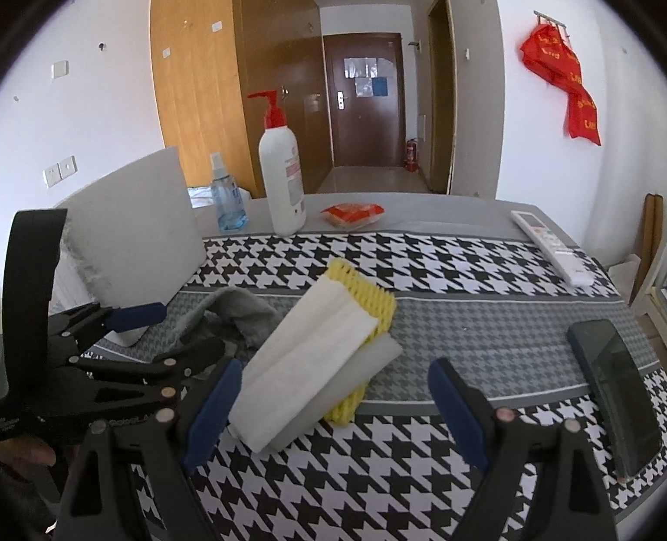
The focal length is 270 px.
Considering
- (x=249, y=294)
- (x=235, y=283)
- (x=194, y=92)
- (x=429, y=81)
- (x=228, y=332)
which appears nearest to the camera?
(x=249, y=294)

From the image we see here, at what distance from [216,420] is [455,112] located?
7.010 ft

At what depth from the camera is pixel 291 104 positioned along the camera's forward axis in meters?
1.842

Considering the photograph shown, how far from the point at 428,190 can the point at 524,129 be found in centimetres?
181.5

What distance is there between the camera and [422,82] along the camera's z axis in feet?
7.798

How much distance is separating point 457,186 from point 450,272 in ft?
5.824

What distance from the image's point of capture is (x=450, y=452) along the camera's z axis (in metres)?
0.120

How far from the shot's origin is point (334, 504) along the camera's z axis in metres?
0.103

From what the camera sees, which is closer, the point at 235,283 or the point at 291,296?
the point at 291,296

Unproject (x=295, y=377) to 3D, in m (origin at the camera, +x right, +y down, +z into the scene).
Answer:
(-0.023, 0.064, 0.149)

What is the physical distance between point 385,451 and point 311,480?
0.047 meters

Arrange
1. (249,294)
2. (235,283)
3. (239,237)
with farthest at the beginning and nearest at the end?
(239,237) → (235,283) → (249,294)

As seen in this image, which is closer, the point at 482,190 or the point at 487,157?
the point at 487,157

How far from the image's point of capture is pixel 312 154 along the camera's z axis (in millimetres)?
2550

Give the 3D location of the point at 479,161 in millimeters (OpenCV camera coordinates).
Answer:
(831, -640, 1271)

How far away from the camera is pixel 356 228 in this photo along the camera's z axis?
0.353m

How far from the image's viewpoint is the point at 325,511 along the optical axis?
0.100 metres

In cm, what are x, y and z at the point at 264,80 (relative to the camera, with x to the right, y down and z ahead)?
(-42.7, -119.8, 131.0)

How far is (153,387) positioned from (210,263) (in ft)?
0.801

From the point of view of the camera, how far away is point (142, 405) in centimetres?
8.6

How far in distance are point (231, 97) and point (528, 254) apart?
1438 millimetres

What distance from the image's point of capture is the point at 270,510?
0.100 m

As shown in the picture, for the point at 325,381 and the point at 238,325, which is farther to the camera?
the point at 238,325
